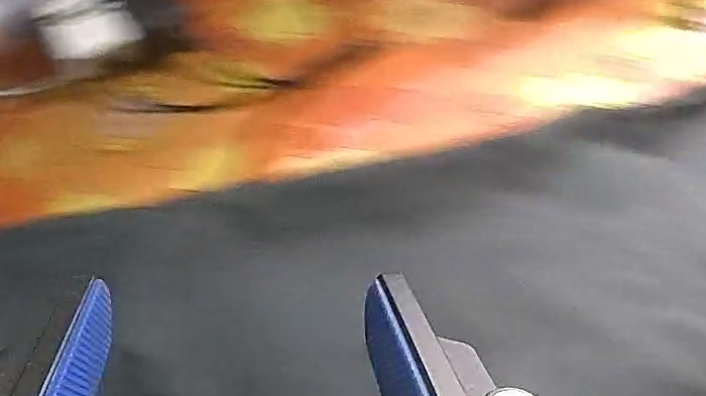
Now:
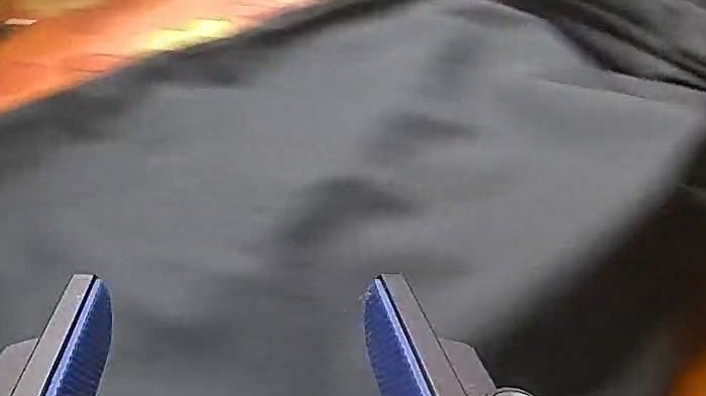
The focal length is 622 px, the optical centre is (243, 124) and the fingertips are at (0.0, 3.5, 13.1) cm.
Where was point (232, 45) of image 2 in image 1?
[658, 113]
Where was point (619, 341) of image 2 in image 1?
out of view
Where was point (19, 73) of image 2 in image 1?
[404, 100]
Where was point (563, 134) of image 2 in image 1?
out of view
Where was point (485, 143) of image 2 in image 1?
out of view
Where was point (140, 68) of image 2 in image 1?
[574, 122]
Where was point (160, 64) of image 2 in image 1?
[593, 122]
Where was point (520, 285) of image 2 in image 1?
out of view
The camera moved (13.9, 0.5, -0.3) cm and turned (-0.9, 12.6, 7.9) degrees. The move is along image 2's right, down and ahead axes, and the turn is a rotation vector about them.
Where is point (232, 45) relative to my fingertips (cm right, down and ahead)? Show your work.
Match in image 1: (658, 113)
Lens distortion: too large to triangulate
Depth by eye ≈ 29.6 cm
Right of the camera = (x - centre x) * depth / focal length = (232 - 243) * 29.6 / 622 = -0.5 cm
Down from the camera = (y - centre y) * depth / focal length = (45 - 124) * 29.6 / 622 = -3.8 cm
Offset = (right, down, depth) - fingertips = (-0.5, -3.8, 29.6) - (0.0, 3.5, 13.1) = (-0.5, -7.3, 16.5) cm
If I closed now, would that point be between the fingertips? no
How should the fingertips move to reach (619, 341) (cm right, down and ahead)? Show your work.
Match in image 1: out of view, so can't triangulate
Depth by eye ≈ 16.6 cm
Right of the camera ≈ 12.2 cm
Down from the camera ≈ 7.1 cm
Offset = (right, down, depth) - fingertips = (12.2, 7.1, 16.6) - (0.0, 3.5, 13.1) = (12.2, 3.6, 3.5) cm
If I closed now, would that point be between the fingertips? no
